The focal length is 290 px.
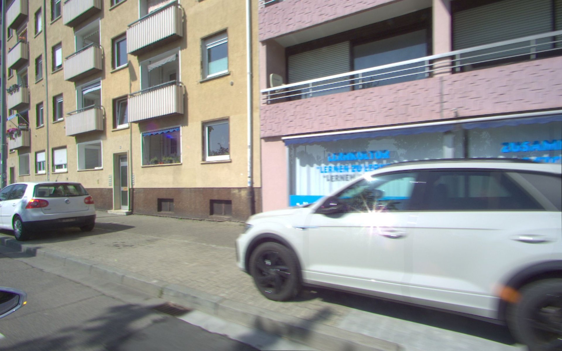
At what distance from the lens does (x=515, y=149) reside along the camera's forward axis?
5.80 metres

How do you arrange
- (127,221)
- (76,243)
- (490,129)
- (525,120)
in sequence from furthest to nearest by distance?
(127,221), (76,243), (490,129), (525,120)

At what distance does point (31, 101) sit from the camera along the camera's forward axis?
1897 centimetres

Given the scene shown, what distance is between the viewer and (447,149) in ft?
21.7

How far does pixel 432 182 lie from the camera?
8.59 feet

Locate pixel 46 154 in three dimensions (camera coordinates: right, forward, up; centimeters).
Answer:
(-1444, 1767, 155)

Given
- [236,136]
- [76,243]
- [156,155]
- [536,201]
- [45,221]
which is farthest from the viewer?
[156,155]

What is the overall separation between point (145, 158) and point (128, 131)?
1.59 meters

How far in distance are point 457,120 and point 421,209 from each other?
4452 millimetres

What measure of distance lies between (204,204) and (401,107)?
6949 millimetres

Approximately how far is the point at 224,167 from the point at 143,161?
468cm

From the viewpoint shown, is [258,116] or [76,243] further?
[258,116]

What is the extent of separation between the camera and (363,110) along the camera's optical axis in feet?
23.5

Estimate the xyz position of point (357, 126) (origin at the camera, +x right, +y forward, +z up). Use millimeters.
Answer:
(1911, 7221, 1322)

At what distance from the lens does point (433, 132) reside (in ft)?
20.5

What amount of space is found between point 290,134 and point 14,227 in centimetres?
762

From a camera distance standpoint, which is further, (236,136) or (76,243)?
(236,136)

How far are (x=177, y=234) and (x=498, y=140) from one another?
26.0 ft

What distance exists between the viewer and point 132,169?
12481 millimetres

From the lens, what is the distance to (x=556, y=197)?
83.7 inches

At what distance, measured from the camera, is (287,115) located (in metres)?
8.20

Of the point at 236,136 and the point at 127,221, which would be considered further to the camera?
the point at 127,221

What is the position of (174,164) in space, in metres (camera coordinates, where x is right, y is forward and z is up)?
(-4.07, 10.96, 0.59)
